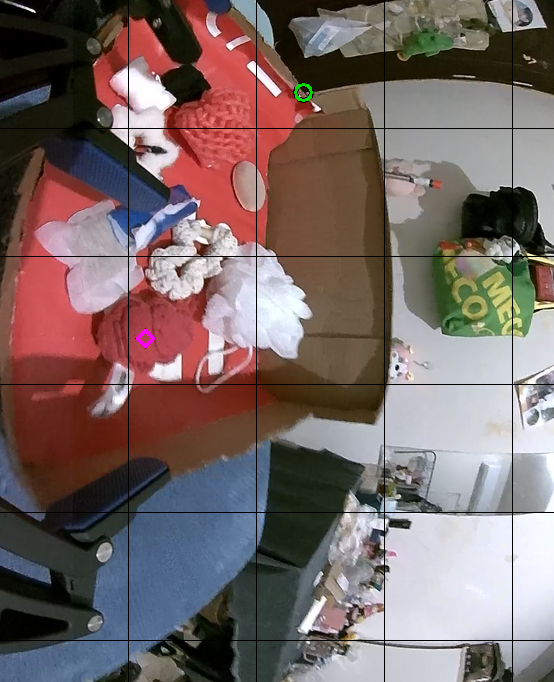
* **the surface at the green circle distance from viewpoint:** 25.7 cm
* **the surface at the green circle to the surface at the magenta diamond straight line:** 32.3 cm
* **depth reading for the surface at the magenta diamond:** 15.3 cm
